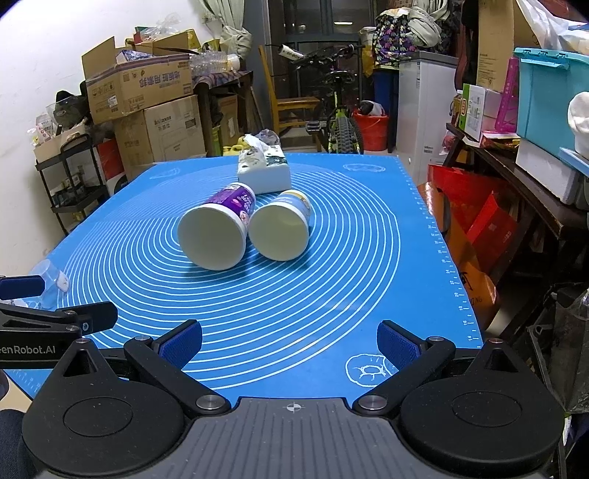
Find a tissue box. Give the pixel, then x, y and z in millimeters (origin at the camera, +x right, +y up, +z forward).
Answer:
(263,171), at (-53, 144, 440)

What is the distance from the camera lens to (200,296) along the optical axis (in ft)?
0.93

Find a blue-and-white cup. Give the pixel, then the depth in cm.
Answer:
(282, 230), 29.9 cm

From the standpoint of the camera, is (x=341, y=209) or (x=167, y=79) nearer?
(x=341, y=209)

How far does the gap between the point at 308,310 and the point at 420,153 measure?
4.674ft

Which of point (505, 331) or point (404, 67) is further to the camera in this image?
point (404, 67)

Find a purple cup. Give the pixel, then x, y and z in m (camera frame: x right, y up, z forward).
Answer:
(217, 230), at (-0.083, 0.030, 0.284)

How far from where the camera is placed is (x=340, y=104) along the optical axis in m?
1.06

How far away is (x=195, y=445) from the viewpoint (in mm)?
42

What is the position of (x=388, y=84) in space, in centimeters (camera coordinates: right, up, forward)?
(72.7, 136.4, 176.2)

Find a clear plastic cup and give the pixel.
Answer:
(50, 280)

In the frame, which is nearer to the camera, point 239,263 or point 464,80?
point 239,263

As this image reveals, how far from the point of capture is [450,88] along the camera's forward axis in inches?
41.04

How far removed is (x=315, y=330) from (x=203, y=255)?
0.15m

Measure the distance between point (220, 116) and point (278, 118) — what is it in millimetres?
759

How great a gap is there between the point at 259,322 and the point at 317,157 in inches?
18.65

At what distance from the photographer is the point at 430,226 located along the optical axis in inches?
14.26

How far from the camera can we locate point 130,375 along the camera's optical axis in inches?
3.07

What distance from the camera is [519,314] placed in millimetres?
578

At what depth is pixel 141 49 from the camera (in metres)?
0.90

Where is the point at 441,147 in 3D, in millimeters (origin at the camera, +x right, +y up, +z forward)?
(772, 589, 1225)
